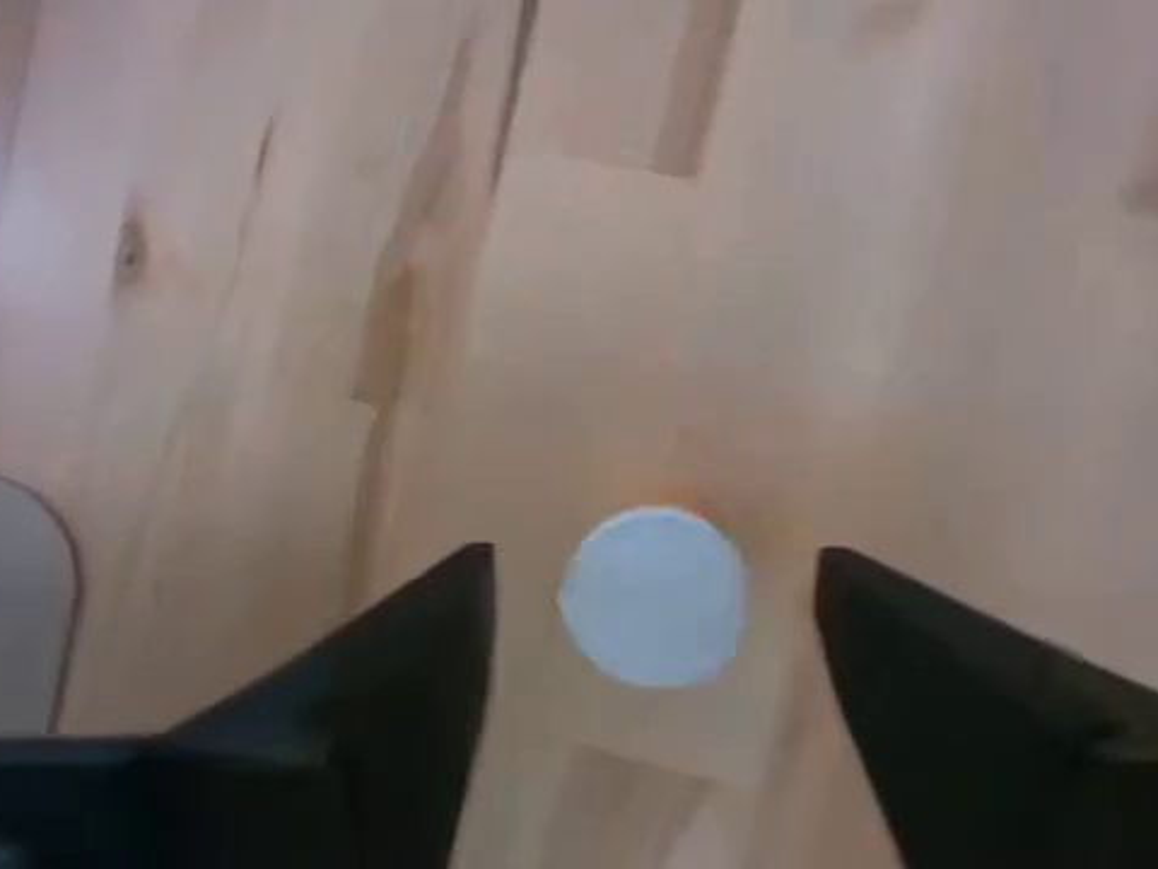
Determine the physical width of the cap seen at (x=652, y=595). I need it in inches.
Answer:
about 1.1 in
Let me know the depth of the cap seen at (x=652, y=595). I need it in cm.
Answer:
about 11.5 cm
